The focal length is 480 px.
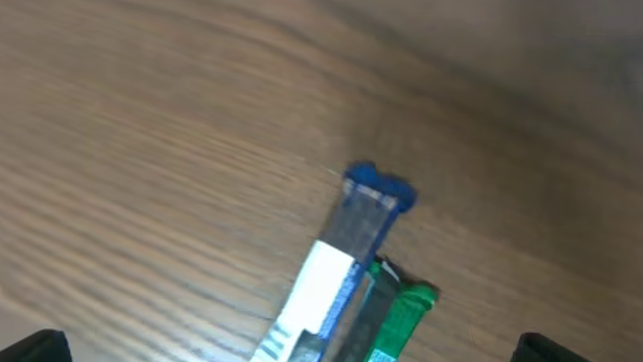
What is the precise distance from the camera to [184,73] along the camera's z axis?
27.9 cm

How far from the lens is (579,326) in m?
0.248

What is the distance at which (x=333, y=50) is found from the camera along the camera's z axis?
27.6cm

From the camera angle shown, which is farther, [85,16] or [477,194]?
[85,16]

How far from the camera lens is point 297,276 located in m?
0.259

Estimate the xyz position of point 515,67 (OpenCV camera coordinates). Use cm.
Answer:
(10.5, -6.2, 26.9)

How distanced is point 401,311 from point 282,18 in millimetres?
178

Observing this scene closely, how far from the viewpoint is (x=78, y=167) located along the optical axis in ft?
0.901

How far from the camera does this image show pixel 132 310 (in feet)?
0.856

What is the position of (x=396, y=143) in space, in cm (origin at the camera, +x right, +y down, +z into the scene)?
(4.1, -2.0, 26.6)

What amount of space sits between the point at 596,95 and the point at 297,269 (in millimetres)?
186

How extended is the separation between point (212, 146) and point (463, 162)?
14.0 centimetres

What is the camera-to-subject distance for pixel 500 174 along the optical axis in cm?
26.1

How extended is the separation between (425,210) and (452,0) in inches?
4.76

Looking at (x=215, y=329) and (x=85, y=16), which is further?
(x=85, y=16)

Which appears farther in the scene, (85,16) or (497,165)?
(85,16)

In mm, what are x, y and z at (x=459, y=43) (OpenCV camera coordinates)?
(76, -77, 272)

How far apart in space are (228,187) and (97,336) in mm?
114

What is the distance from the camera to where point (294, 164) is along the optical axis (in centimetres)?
26.8

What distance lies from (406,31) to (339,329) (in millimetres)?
169

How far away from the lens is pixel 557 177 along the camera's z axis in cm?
25.9
